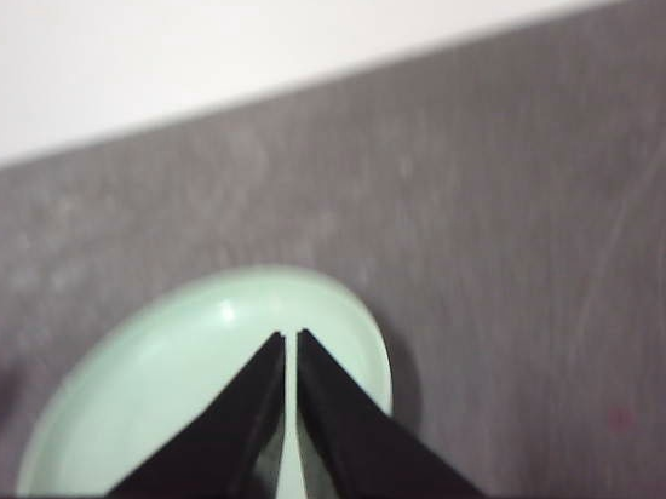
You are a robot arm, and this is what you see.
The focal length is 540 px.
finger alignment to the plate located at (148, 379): Left: 8.7 cm, then down: 14.4 cm.
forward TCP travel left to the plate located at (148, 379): 17.5 cm.
